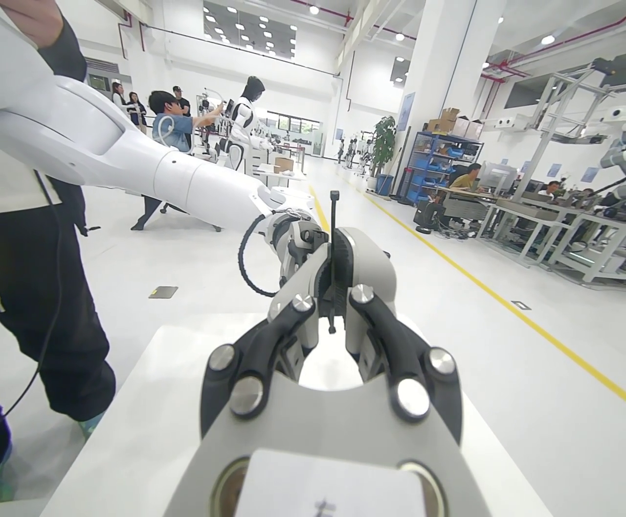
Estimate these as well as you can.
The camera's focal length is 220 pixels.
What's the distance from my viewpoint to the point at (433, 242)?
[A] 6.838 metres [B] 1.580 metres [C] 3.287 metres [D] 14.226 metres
C
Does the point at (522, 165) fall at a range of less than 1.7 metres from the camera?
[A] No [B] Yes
A
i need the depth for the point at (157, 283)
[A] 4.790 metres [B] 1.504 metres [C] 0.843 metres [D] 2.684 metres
B
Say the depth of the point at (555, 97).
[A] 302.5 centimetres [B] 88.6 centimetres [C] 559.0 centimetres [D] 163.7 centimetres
A
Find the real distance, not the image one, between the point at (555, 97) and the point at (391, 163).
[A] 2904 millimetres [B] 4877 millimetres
A
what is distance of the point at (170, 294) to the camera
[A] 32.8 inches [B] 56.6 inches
B
